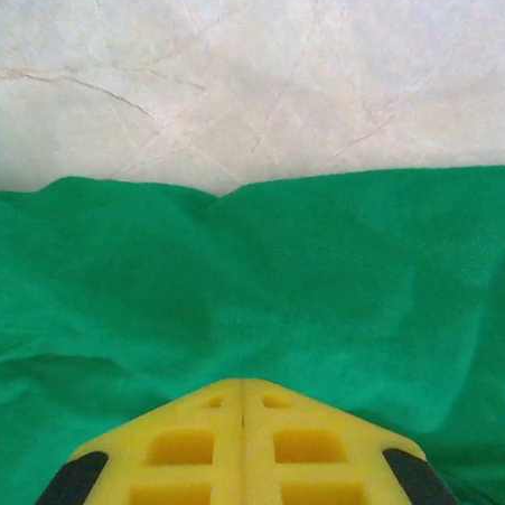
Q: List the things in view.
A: Cloth, pale veined surface, gripper fingers
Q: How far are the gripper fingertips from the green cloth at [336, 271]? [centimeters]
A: Approximately 4.3 cm
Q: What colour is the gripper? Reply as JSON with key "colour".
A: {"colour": "yellow"}
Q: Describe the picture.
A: A yellow gripper is held over a green cloth spread on a pale, veined surface.
